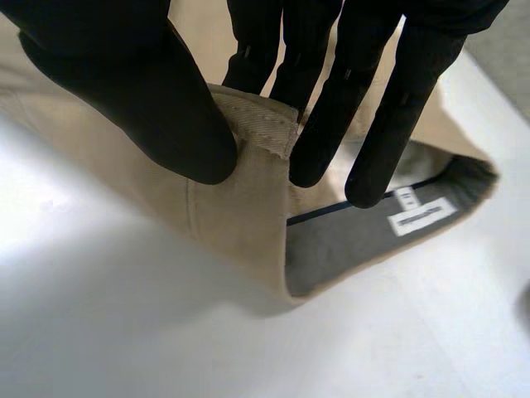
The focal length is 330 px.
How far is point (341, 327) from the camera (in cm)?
23.1
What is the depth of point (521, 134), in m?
0.50
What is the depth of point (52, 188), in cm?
20.1
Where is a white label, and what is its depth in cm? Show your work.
Location: (416, 219)
Opposite edges: (419, 206), (426, 226)
Size in pixels = sqrt((426 - 419)^2 + (226 - 206)^2) = 21 px
Actual size ≈ 1.8 cm
Depth = focal length * actual size / size in pixels = 330 * 1.8 / 21 = 28.3 cm
